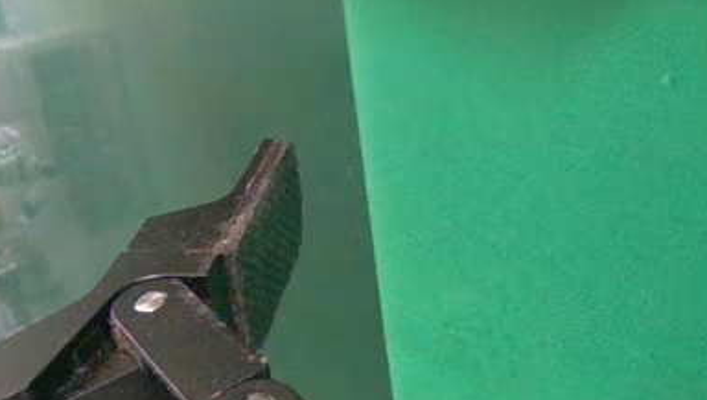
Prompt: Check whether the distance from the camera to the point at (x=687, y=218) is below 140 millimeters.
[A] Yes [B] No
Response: B

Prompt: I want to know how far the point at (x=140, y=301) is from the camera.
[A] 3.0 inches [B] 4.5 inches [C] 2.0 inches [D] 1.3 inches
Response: B

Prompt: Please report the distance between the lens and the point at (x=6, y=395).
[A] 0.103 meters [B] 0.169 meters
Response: A

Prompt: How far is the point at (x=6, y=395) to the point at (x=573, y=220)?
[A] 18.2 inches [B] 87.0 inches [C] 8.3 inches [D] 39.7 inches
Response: C

